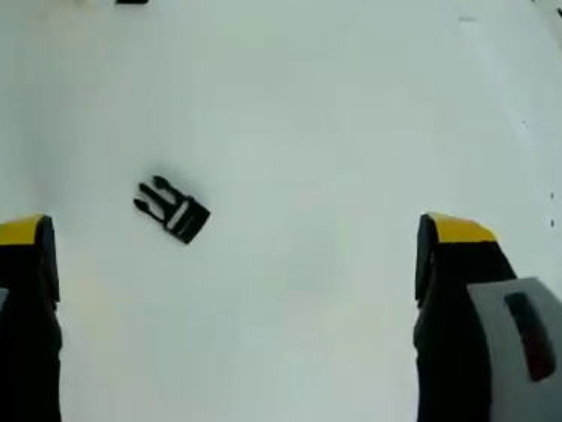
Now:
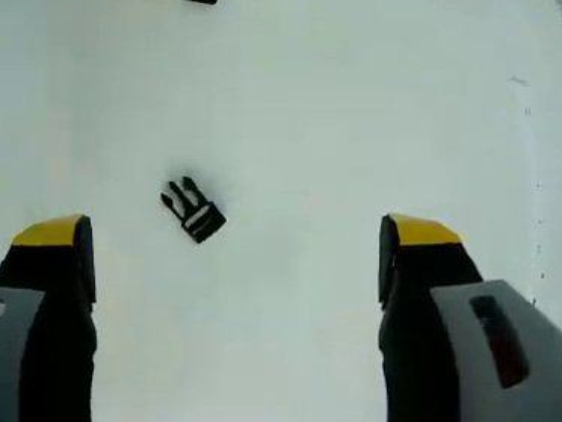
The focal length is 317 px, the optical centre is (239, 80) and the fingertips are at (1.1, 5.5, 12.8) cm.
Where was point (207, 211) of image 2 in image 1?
[187, 207]
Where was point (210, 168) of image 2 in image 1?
[181, 165]
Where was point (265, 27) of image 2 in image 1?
[202, 19]
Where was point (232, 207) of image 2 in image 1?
[213, 200]
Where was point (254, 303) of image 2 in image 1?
[263, 297]
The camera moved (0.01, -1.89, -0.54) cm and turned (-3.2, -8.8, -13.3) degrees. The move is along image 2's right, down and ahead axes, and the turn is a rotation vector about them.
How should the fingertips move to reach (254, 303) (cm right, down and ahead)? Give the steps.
Match in image 1: (263, 297)
Lens distortion: too large to triangulate
Depth ≈ 13.6 cm
Right of the camera ≈ 0.8 cm
Down from the camera ≈ 11.7 cm
Offset = (right, down, depth) − fingertips = (0.8, 11.7, 13.6) − (1.1, 5.5, 12.8) = (-0.3, 6.2, 0.8) cm
Would the fingertips close on that exact spot? no
